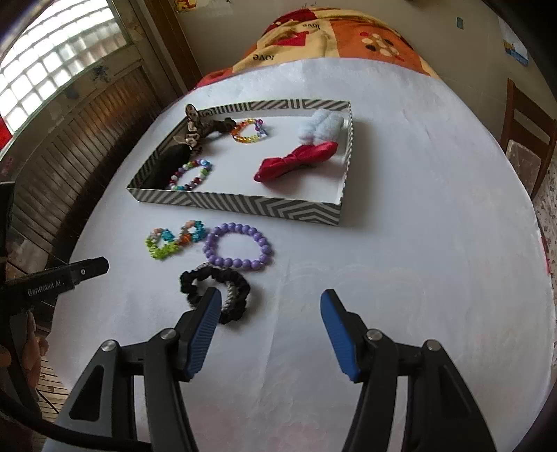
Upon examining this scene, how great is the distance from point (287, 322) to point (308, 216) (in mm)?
107

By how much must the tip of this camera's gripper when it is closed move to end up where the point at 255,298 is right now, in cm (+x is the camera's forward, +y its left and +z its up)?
(6.8, 1.4, -2.1)

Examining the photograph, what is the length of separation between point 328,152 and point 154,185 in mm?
255

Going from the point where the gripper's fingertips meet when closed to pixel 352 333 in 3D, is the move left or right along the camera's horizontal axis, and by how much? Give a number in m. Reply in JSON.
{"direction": "right", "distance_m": 0.033}

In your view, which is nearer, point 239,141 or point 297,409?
point 297,409

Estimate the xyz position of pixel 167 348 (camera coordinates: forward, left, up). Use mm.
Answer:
(67, 39, -42)

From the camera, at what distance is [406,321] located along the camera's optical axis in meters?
0.153

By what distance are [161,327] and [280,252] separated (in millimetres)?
157

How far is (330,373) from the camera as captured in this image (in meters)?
0.148

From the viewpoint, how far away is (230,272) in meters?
0.196

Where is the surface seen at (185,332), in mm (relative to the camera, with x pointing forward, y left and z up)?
(78, 35, -40)

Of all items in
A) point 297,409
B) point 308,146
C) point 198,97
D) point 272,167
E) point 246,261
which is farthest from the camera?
point 198,97

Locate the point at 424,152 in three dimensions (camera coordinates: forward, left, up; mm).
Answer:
(240, -236, 129)

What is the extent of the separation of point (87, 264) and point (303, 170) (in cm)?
27.4

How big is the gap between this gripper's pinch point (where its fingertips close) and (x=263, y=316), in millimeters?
68

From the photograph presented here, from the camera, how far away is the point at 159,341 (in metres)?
0.069

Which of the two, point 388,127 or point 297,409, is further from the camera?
point 388,127

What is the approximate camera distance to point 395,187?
223 millimetres

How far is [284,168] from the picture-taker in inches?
9.68

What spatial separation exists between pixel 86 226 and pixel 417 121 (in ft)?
2.280

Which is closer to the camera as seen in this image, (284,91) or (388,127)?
(388,127)

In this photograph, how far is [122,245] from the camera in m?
0.278

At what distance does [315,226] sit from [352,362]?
0.166m

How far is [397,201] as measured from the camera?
8.40 inches

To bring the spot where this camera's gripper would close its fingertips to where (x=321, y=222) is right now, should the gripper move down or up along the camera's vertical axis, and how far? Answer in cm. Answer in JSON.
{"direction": "up", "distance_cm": 5.2}

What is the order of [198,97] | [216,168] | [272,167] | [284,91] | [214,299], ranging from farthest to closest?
[198,97], [284,91], [216,168], [272,167], [214,299]

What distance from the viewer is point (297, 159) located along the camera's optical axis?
0.802 feet
